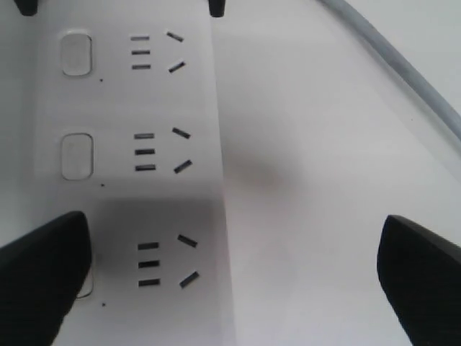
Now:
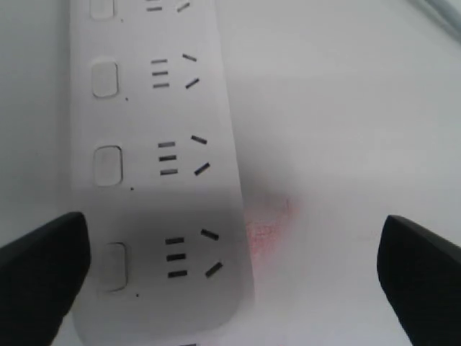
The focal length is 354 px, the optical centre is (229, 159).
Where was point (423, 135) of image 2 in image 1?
hidden
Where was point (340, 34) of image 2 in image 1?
[362, 170]
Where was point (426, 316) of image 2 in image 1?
on the gripper
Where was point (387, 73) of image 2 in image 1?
hidden
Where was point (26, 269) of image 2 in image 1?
on the gripper
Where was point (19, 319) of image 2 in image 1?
on the gripper
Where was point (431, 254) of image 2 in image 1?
on the gripper
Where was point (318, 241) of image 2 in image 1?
out of view
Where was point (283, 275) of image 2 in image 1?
out of view
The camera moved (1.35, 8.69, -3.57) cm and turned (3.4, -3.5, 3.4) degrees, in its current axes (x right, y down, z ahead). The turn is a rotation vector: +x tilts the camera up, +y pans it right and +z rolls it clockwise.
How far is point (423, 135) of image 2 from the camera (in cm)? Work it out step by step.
Same point in image 1: hidden, so can't triangulate
Depth ≈ 19.8 cm
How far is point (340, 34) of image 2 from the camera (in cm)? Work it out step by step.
Same point in image 1: (362, 170)
Lens distortion: small
Corrected for the turn = (362, 170) rotated by (-3.4, 3.5, -3.4) degrees = (389, 183)
Parallax in y = 183 − 34 = 149 px
Pixels from centre = 183 − 159 = 24 px
Depth = (focal length × move down − pixels from centre × move ahead) / parallax = (354 × 8.69 − 24 × (-3.57)) / 149 = (3076.26 − (-85.68)) / 149 = 3161.94 / 149 = 21.2 cm
